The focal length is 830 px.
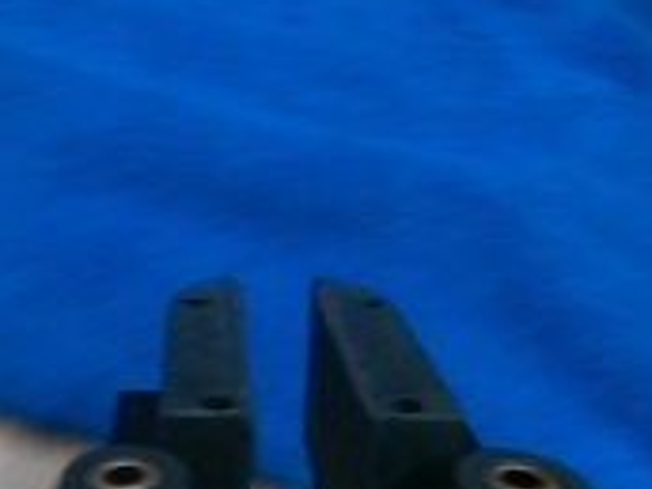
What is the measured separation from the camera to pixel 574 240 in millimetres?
205

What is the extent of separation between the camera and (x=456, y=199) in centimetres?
19.7

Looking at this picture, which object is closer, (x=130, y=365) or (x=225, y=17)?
(x=130, y=365)

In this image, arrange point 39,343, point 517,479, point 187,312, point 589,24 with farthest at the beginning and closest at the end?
point 589,24
point 39,343
point 187,312
point 517,479

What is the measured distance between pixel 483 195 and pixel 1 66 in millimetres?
114

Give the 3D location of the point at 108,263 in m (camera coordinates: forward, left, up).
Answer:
(0.160, 0.044, -0.004)

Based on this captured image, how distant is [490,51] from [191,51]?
9.1 cm

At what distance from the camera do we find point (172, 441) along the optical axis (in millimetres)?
74

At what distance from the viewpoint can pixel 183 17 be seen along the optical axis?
0.21 metres

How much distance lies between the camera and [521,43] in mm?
256

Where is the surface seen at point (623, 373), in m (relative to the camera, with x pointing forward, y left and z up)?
(0.185, -0.062, -0.028)

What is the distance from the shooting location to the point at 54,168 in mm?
169

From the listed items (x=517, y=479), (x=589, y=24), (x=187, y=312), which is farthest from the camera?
(x=589, y=24)

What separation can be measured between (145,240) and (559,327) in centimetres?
9.1

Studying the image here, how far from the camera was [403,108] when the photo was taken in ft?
0.72

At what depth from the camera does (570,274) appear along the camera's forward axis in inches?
7.66

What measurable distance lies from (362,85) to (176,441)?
0.16 meters

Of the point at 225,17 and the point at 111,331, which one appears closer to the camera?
the point at 111,331

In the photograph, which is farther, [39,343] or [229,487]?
[39,343]

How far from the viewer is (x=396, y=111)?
0.22 meters

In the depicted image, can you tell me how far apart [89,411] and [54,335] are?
0.68 inches

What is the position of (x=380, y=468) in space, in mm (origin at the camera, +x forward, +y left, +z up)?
(76, -5, -21)

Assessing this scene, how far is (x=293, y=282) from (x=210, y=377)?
0.304 feet
